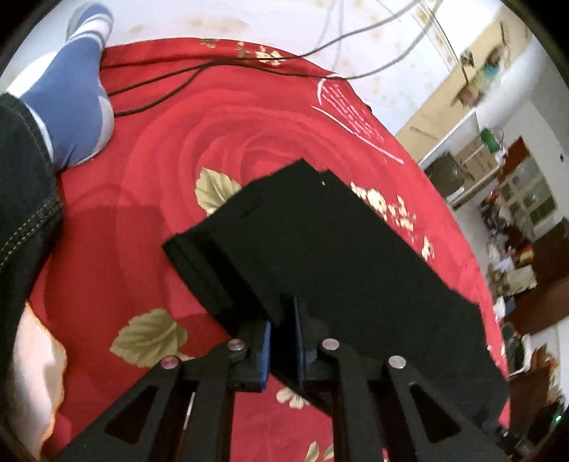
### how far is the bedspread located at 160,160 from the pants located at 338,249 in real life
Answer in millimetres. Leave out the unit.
153

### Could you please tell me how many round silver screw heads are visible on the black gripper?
There are four silver screw heads on the gripper.

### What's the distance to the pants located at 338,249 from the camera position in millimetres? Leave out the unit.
163

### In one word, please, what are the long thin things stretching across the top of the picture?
Cables

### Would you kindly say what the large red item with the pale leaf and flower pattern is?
It is a bedspread.

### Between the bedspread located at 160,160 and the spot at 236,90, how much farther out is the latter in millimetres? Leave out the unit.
67

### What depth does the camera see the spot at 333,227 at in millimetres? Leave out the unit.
170

